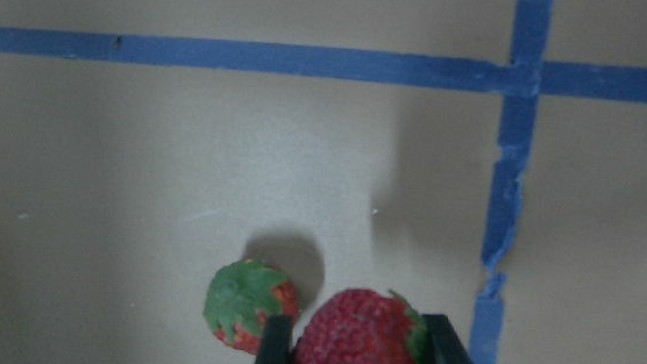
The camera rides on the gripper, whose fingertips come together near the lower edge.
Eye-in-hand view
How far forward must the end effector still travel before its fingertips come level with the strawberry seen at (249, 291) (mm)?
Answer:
16 mm
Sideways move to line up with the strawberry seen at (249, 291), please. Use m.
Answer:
left 0.034 m
